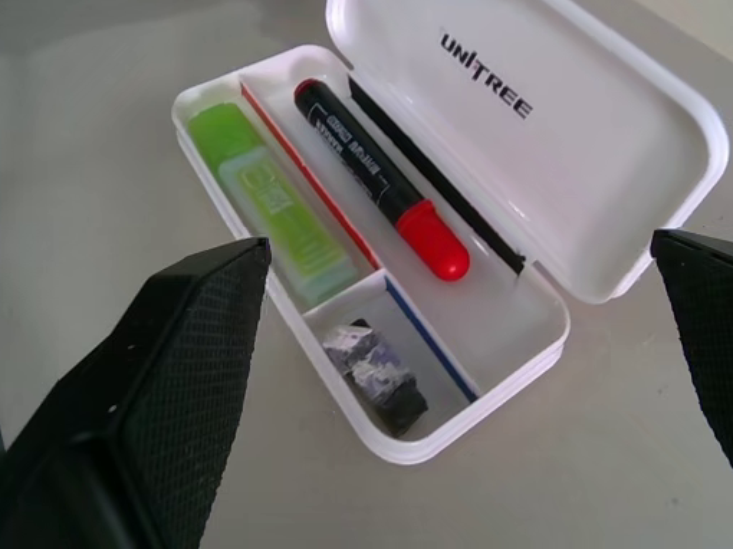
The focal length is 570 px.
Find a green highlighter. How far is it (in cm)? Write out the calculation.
Position in the image: (316, 268)
Edge pixels: (246, 218), (292, 186)
Size in pixels = sqrt((292 - 246)^2 + (218 - 186)^2) = 56 px
Actual size ≈ 2.4 cm
Depth = focal length * actual size / size in pixels = 570 * 2.4 / 56 = 24.4 cm
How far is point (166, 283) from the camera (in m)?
0.074
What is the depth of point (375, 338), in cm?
21.3
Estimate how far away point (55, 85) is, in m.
0.309
